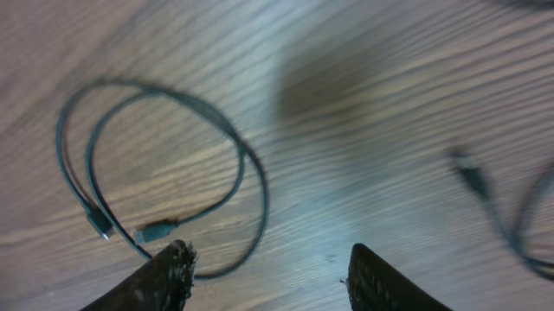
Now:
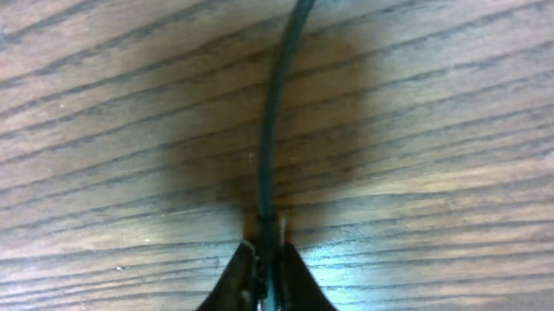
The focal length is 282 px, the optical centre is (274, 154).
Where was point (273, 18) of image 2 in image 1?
[124, 118]
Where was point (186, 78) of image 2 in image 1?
[106, 140]
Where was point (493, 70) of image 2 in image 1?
[194, 119]
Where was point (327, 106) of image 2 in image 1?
[150, 141]
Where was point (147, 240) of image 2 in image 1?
[112, 199]
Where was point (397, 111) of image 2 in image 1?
[172, 138]
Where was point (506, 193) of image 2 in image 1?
[223, 159]
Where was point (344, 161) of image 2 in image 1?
[163, 158]
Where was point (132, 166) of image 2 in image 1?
[99, 172]
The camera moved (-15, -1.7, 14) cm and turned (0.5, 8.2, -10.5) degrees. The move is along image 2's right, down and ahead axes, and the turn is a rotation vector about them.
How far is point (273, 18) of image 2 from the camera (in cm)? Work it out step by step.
In image 1: (124, 118)
Lens distortion: small
Corrected for the turn = (124, 118) rotated by (-0.5, -8.2, 10.5) degrees = (78, 84)
Shift in x = 78 − 273 = -195 px
Pixels from centre = 78 − 274 = -196 px
Depth = (focal length × move right − pixels from centre × move ahead) / shift = (282 × (-15) − (-196) × 14) / (-195) = (-4230 − (-2744)) / (-195) = -1486 / (-195) = 7.6 cm
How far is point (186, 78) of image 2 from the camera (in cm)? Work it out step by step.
In image 1: (106, 140)
Lens distortion: small
Corrected for the turn = (106, 140) rotated by (-0.5, -8.2, 10.5) degrees = (52, 104)
Shift in x = 52 − 186 = -134 px
Pixels from centre = 52 − 274 = -222 px
Depth = (focal length × move right − pixels from centre × move ahead) / shift = (282 × (-15) − (-222) × 14) / (-134) = (-4230 − (-3108)) / (-134) = -1122 / (-134) = 8.4 cm
